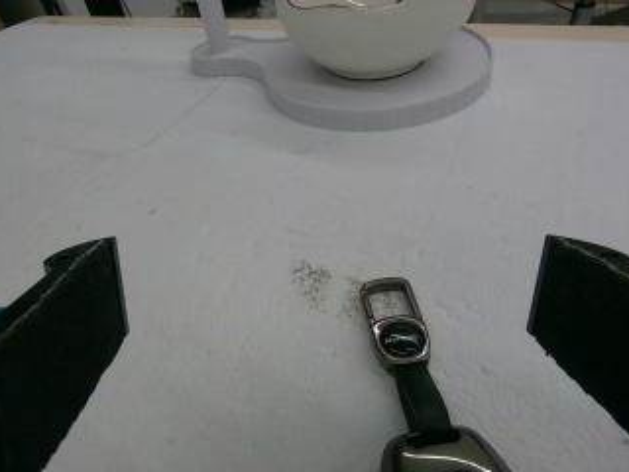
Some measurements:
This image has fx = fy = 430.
Prompt: What's the as-the-crow-flies distance from the point at (x=67, y=117) to the point at (x=368, y=329)? Answer in m.
Response: About 0.32 m

Prompt: what depth is the point at (x=274, y=177) at
Answer in m.
Response: About 0.25 m

Prompt: How far off is the point at (x=368, y=431) from the point at (x=230, y=329)? Answer in m.
Response: About 0.07 m

Prompt: Is the point at (x=368, y=329) less than 0.091 m out from the lens?
Response: No

Prompt: Say which is nearer to the lens: the point at (x=262, y=262) or the point at (x=193, y=73).
Response: The point at (x=262, y=262)

Prompt: What's the z-distance of the point at (x=368, y=431) from the camera? Answer in m.
Response: About 0.15 m

Prompt: What distance separates the point at (x=67, y=117) from the camera? Answer in m.
Response: About 0.35 m

Prompt: Say whether the point at (x=230, y=329) is located less than 0.09 m from the camera that shot this.
Response: No

